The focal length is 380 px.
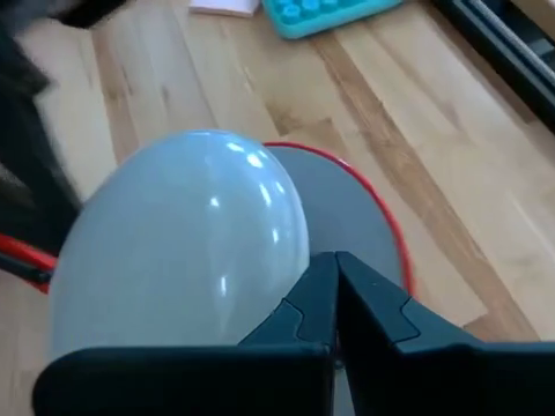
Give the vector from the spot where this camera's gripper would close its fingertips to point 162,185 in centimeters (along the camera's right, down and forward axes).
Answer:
(-5.7, -2.6, 1.7)

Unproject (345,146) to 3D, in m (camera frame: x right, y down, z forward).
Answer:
(0.055, -0.050, 0.303)

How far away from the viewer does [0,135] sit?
13.0cm

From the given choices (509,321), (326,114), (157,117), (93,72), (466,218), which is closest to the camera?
(509,321)

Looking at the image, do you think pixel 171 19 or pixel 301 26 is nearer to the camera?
pixel 301 26

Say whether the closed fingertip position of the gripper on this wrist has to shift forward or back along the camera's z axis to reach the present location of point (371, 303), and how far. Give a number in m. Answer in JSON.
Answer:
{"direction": "back", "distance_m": 0.035}

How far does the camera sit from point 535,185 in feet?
0.85

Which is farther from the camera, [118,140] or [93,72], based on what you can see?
[93,72]

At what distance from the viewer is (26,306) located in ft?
0.95

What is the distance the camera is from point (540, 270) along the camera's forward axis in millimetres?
231

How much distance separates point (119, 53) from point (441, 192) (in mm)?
349

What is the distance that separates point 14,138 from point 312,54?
28.3 centimetres

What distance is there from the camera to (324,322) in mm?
65

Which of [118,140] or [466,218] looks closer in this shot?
[466,218]

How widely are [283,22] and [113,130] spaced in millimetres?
185

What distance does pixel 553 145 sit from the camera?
270 millimetres

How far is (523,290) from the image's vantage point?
0.748ft

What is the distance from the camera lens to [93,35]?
42.8 cm

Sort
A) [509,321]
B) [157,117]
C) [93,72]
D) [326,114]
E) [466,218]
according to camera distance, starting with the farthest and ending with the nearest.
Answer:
1. [93,72]
2. [157,117]
3. [326,114]
4. [466,218]
5. [509,321]

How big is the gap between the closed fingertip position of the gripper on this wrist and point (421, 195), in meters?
0.19

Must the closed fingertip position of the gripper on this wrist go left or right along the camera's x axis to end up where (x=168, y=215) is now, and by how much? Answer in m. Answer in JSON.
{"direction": "left", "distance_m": 0.054}

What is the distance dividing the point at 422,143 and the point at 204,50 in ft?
0.78

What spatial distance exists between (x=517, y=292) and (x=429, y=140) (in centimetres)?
13.0

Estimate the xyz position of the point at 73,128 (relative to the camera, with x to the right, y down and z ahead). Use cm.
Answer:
(-18.9, -7.4, 36.6)

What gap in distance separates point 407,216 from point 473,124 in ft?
0.33

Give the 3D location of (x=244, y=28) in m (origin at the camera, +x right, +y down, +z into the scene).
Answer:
(-0.033, -0.185, 0.390)

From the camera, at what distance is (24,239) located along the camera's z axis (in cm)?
14.1
